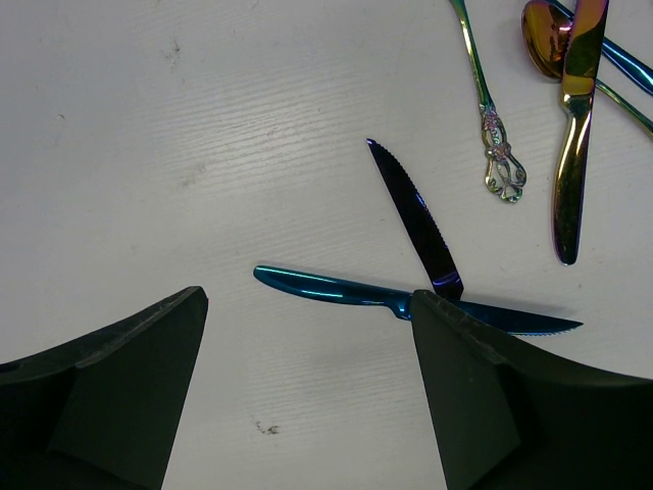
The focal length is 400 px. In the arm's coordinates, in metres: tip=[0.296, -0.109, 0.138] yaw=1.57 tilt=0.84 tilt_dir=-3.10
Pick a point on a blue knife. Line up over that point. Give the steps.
Blue knife: at (337, 288)
Spot straight below the gripper: (324, 268)
Offset right in the image ~ 0.009 m
Offset up in the image ~ -0.013 m
Image right, in the arm's axes = (cos(yaw), sin(yaw)) = (cos(1.57), sin(1.57)) = (0.001, 1.000)
Image up, in the arm's axes = (-sin(yaw), cos(yaw)) = (-1.000, 0.001)
Move = offset right * image right + offset up * image up = 0.009 * (0.001, 1.000) + (-0.013) * (-1.000, 0.001) = (0.013, 0.009) m
New position = tip + move = (0.296, -0.109) + (0.013, 0.009) = (0.309, -0.100) m
Length of the move = sqrt(0.013**2 + 0.009**2) = 0.016 m
Lined up already (within 0.02 m)? 0.016 < 0.02, so yes
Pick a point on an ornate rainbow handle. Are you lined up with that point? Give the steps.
Ornate rainbow handle: at (497, 153)
Spot straight below the gripper: (324, 268)
Offset right in the image ~ 0.113 m
Offset up in the image ~ 0.076 m
Image right, in the arm's axes = (cos(yaw), sin(yaw)) = (cos(1.57), sin(1.57)) = (0.001, 1.000)
Image up, in the arm's axes = (-sin(yaw), cos(yaw)) = (-1.000, 0.001)
Move = offset right * image right + offset up * image up = 0.113 * (0.001, 1.000) + 0.076 * (-1.000, 0.001) = (-0.076, 0.113) m
New position = tip + move = (0.296, -0.109) + (-0.076, 0.113) = (0.220, 0.004) m
Length of the move = sqrt((-0.076)**2 + 0.113**2) = 0.136 m
Lined up (within 0.02 m)? 0.136 >= 0.02, so no
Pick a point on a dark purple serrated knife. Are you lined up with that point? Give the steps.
Dark purple serrated knife: at (413, 214)
Spot straight below the gripper: (324, 268)
Offset right in the image ~ 0.060 m
Offset up in the image ~ 0.037 m
Image right, in the arm's axes = (cos(yaw), sin(yaw)) = (cos(1.57), sin(1.57)) = (0.001, 1.000)
Image up, in the arm's axes = (-sin(yaw), cos(yaw)) = (-1.000, 0.001)
Move = offset right * image right + offset up * image up = 0.060 * (0.001, 1.000) + 0.037 * (-1.000, 0.001) = (-0.037, 0.060) m
New position = tip + move = (0.296, -0.109) + (-0.037, 0.060) = (0.259, -0.049) m
Length of the move = sqrt((-0.037)**2 + 0.060**2) = 0.070 m
Lined up (within 0.02 m)? 0.070 >= 0.02, so no
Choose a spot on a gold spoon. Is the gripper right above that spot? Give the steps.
Gold spoon: at (545, 37)
Spot straight below the gripper: (324, 268)
Offset right in the image ~ 0.135 m
Offset up in the image ~ 0.142 m
Image right, in the arm's axes = (cos(yaw), sin(yaw)) = (cos(1.57), sin(1.57)) = (0.001, 1.000)
Image up, in the arm's axes = (-sin(yaw), cos(yaw)) = (-1.000, 0.001)
Move = offset right * image right + offset up * image up = 0.135 * (0.001, 1.000) + 0.142 * (-1.000, 0.001) = (-0.142, 0.135) m
New position = tip + move = (0.296, -0.109) + (-0.142, 0.135) = (0.154, 0.026) m
Length of the move = sqrt((-0.142)**2 + 0.135**2) = 0.196 m
Lined up (within 0.02 m)? 0.196 >= 0.02, so no
